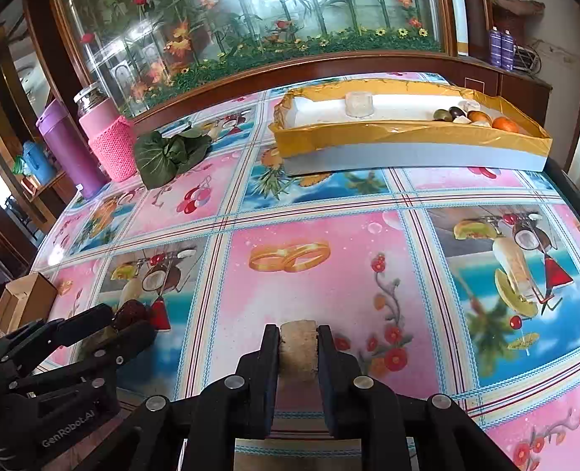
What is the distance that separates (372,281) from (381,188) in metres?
0.09

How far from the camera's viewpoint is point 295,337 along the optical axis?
0.349 feet

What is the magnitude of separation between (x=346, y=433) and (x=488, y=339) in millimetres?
100

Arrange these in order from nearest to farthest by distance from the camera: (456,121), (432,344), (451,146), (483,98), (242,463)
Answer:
1. (242,463)
2. (432,344)
3. (451,146)
4. (456,121)
5. (483,98)

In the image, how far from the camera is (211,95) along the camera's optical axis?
1048mm

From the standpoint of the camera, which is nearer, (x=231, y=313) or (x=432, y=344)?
(x=432, y=344)

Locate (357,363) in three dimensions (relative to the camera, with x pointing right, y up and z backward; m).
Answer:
(0.025, -0.047, -0.084)

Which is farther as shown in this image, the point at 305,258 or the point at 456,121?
the point at 456,121

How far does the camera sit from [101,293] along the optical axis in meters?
0.20

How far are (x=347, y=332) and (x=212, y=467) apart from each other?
10.1 cm

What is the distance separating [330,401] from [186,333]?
0.370ft

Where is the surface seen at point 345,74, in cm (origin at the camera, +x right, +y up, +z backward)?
(23.8, 72.6, -96.5)

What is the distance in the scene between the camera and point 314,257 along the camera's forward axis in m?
0.17

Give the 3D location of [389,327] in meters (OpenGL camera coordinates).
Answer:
(0.052, -0.047, -0.121)

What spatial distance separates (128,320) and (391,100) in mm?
385

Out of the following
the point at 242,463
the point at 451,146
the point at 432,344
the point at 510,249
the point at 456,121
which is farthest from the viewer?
the point at 456,121

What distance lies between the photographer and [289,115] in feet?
0.96

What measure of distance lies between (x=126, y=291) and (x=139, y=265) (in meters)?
0.03

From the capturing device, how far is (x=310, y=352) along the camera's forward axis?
10.3 centimetres

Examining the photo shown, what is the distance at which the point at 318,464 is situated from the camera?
81 mm

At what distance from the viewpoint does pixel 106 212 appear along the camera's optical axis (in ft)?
1.03

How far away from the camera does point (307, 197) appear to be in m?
0.21

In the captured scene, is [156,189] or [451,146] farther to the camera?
[156,189]
